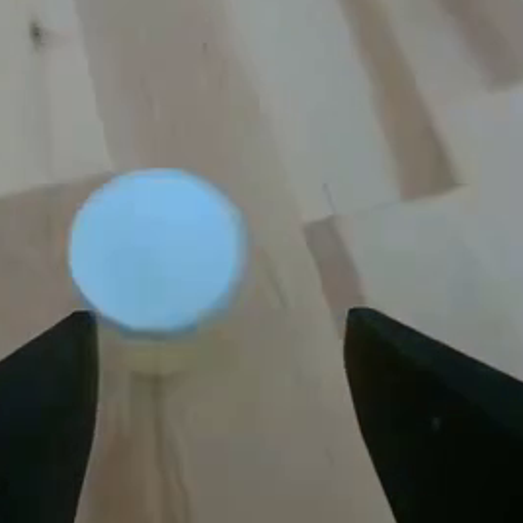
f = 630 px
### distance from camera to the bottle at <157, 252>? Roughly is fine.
10 centimeters from the camera.

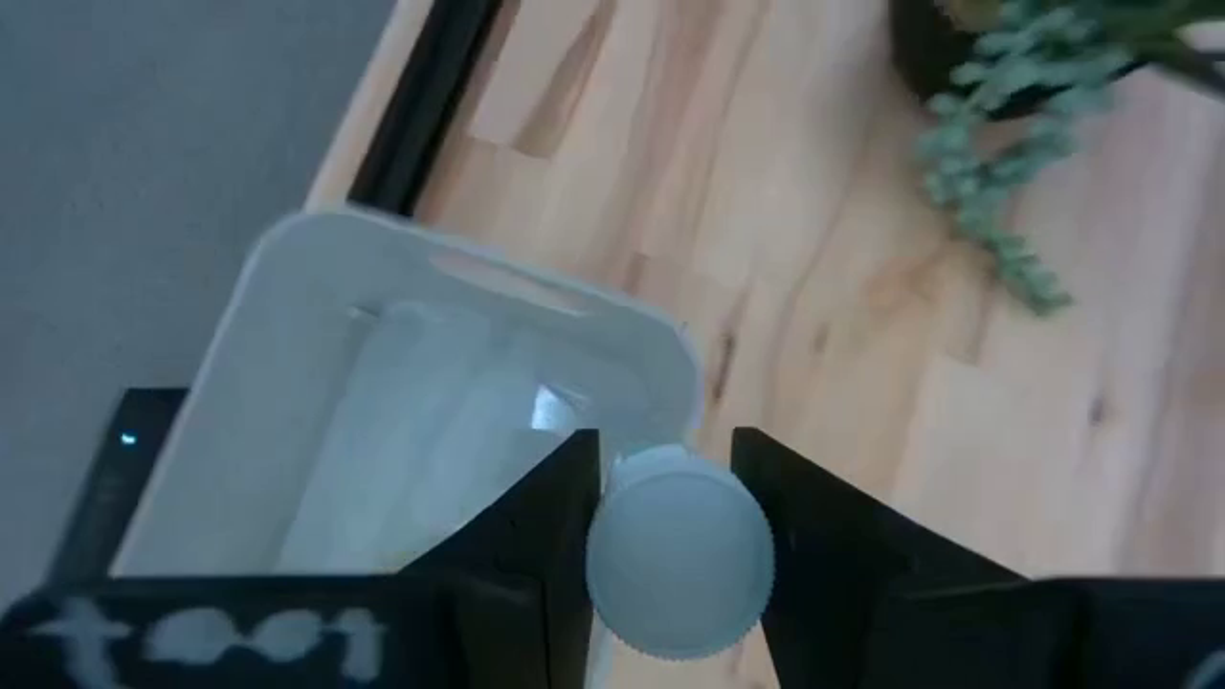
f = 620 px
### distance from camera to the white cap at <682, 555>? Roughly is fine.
8 centimeters from the camera.

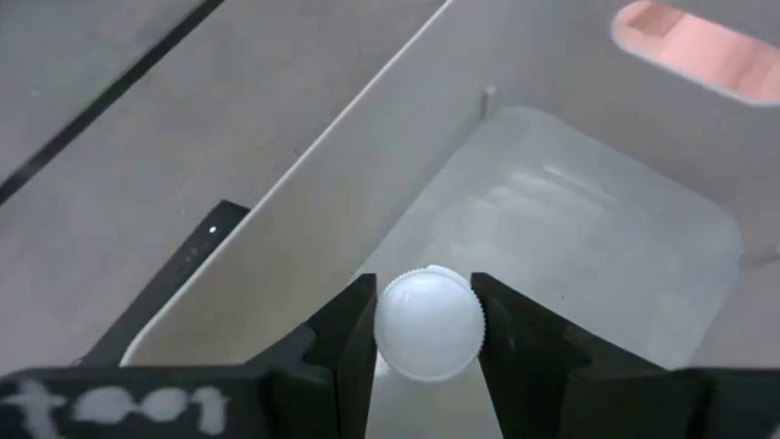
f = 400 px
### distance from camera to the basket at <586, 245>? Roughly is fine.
16 centimeters from the camera.

